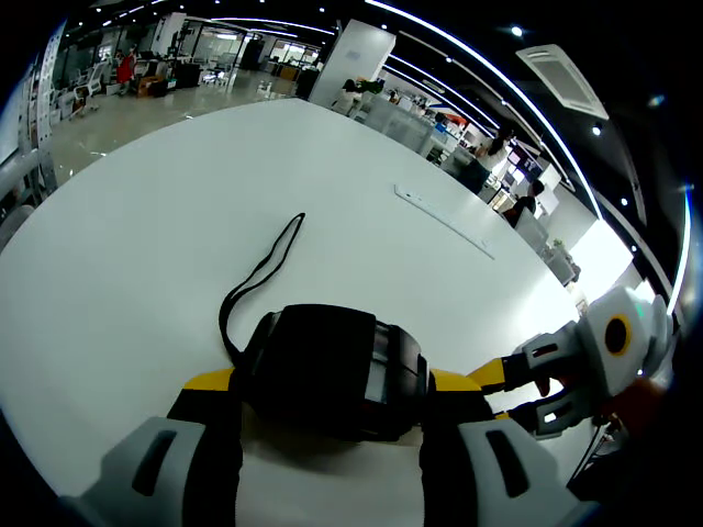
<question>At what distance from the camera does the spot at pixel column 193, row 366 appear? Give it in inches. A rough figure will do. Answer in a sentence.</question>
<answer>The spot at pixel column 193, row 366 appears at a camera distance of 5 in.</answer>
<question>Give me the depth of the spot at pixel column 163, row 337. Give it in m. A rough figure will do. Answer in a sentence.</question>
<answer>The camera is separated from the spot at pixel column 163, row 337 by 0.12 m.</answer>
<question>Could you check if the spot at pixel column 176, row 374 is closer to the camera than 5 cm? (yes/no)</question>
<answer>no</answer>
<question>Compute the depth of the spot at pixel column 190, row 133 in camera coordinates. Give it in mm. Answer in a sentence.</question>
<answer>Relative to the camera, the spot at pixel column 190, row 133 sits at a depth of 288 mm.</answer>
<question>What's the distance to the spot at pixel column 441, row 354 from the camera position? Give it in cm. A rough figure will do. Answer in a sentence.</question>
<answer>The spot at pixel column 441, row 354 has a depth from the camera of 21 cm.</answer>
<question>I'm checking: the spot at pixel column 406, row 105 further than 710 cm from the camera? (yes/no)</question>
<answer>no</answer>
